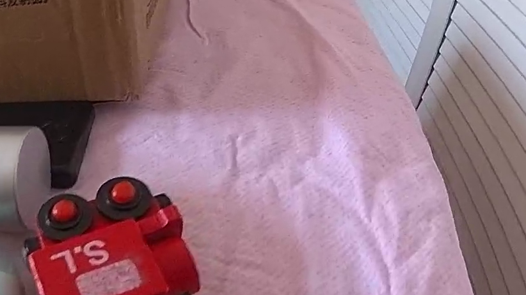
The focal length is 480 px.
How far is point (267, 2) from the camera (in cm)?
32.2
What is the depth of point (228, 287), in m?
0.165
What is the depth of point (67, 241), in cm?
14.2
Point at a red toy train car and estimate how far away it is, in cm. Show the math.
Position in the image: (109, 263)
Edges: (38, 289), (184, 241)
Size in pixels = √((184 - 38)² + (289 - 241)²) = 154 px
Physical size ≈ 4.7 cm
Depth = focal length × physical size / size in pixels = 480 × 4.7 / 154 = 14.6 cm
